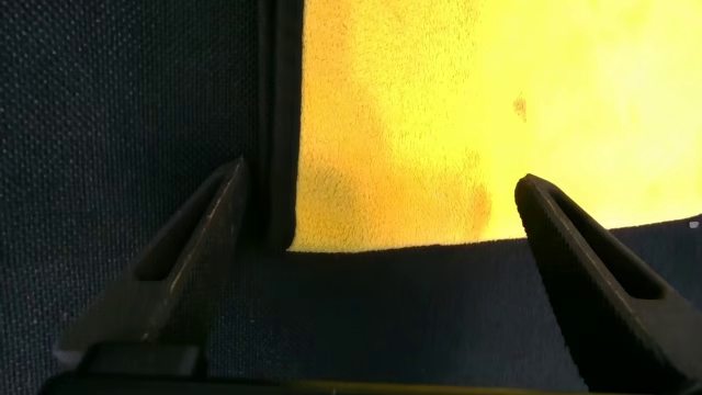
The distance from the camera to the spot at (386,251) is 15.1 centimeters.
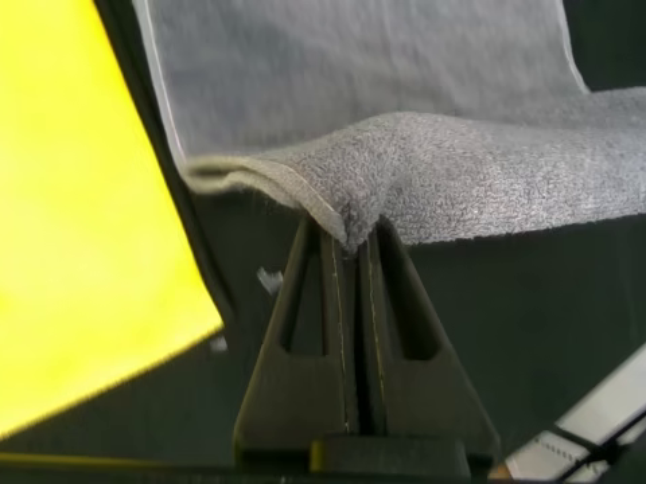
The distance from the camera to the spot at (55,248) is 20.1 centimeters.
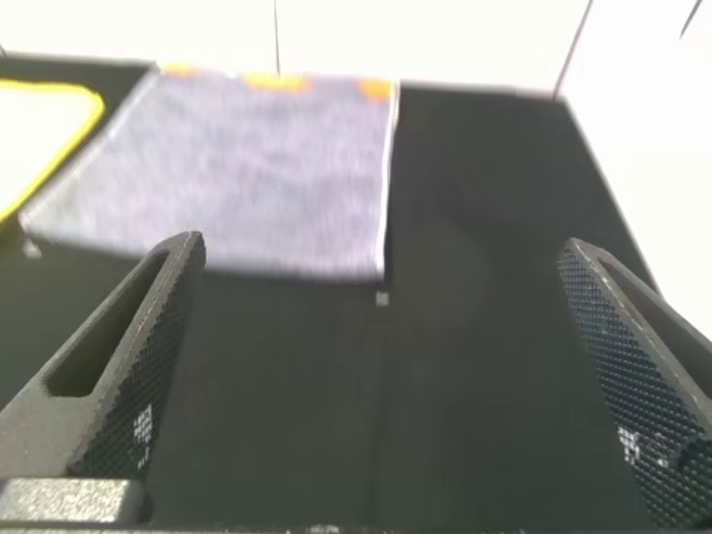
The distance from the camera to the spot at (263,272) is 41.9 centimeters.
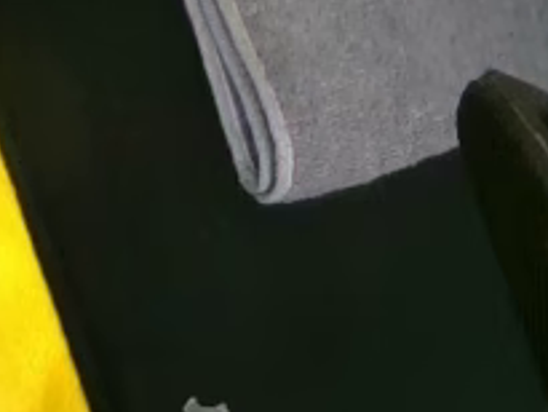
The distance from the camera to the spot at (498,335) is 35.0 centimeters.
